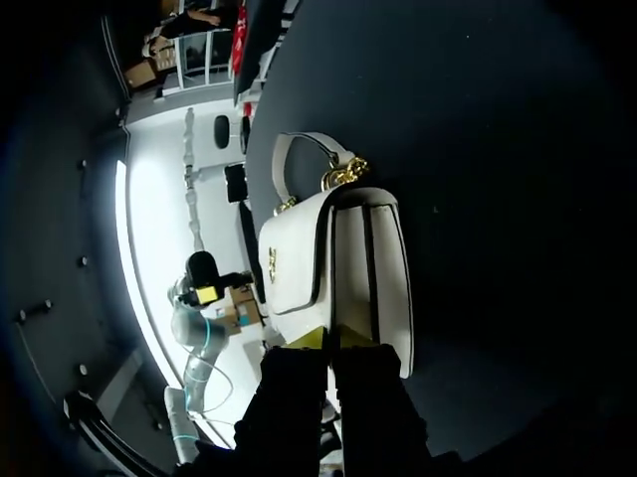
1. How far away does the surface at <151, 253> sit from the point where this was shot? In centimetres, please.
214.4 centimeters
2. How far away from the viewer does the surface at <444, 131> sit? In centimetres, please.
7.5 centimeters
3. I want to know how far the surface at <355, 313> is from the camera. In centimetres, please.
12.1 centimeters
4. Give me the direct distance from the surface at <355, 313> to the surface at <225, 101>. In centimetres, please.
378.0 centimeters
